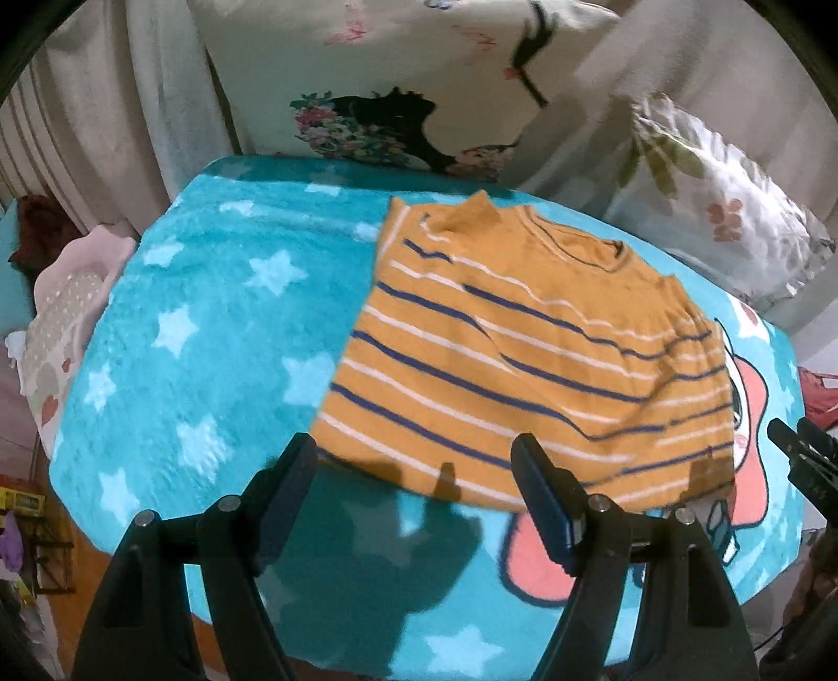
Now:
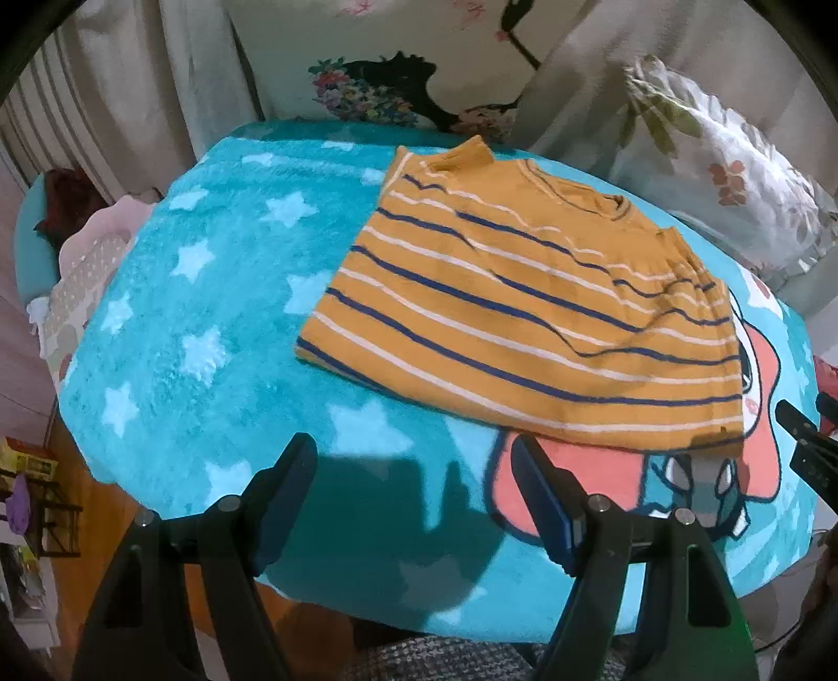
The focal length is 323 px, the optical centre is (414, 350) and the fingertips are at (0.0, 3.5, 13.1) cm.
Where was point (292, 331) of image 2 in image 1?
[295, 424]
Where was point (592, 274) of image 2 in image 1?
[602, 350]
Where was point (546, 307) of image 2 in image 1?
[556, 391]
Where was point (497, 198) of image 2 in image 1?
[505, 268]
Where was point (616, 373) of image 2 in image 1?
[624, 456]
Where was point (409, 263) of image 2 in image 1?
[417, 351]
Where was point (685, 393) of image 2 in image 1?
[682, 451]
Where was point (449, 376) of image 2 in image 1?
[465, 473]
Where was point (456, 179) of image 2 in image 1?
[460, 244]
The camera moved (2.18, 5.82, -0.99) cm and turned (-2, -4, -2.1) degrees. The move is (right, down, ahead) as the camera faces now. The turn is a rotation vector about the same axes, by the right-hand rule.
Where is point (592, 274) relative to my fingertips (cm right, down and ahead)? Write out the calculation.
Match in image 1: (602, 350)
Lens distortion: too large to triangulate
Estimated depth ≈ 22.2 cm
Right of the camera ≈ 14.0 cm
Down from the camera ≈ -6.0 cm
Offset = (right, down, depth) − fingertips = (14.0, -6.0, 22.2) − (0.0, 3.5, 13.1) = (14.0, -9.5, 9.1) cm
If I closed now, would that point be between the fingertips? no
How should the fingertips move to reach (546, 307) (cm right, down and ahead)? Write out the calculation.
Match in image 1: (556, 391)
Lens distortion: too large to triangulate
Estimated depth ≈ 22.5 cm
Right of the camera ≈ 9.8 cm
Down from the camera ≈ -3.2 cm
Offset = (right, down, depth) − fingertips = (9.8, -3.2, 22.5) − (0.0, 3.5, 13.1) = (9.8, -6.7, 9.4) cm
If I closed now, would that point be between the fingertips? no
